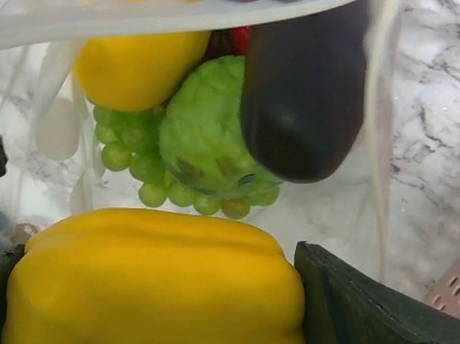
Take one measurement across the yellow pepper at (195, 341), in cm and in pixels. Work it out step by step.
Real size ≈ 7.8 cm
Endpoints: (2, 341), (302, 341)
Size in the image = 302 - 2 = 300 px
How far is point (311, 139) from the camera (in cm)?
14.8
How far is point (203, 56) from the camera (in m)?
0.225
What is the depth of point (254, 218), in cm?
32.5
